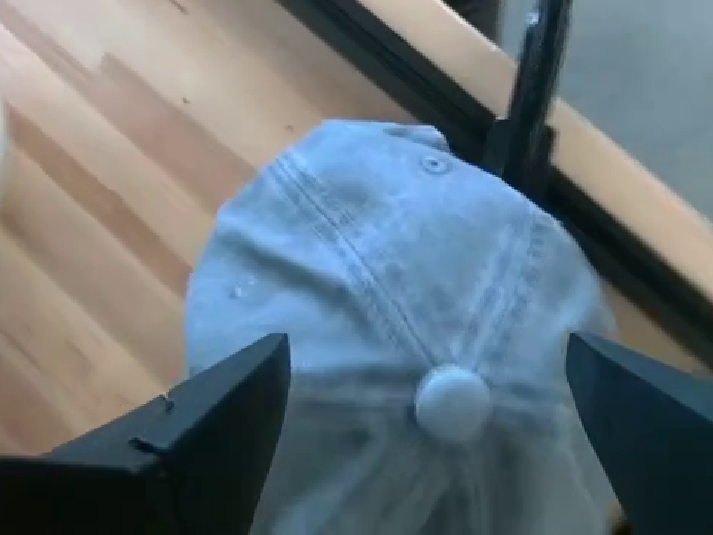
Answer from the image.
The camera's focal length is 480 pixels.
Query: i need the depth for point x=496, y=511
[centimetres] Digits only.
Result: 11.7
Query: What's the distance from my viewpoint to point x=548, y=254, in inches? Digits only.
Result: 5.2
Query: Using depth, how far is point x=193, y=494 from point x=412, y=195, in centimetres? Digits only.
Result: 9.5
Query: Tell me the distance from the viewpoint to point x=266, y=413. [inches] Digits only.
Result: 3.6
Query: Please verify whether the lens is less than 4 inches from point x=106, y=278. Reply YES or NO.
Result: NO
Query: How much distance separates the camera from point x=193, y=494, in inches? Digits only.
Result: 2.6
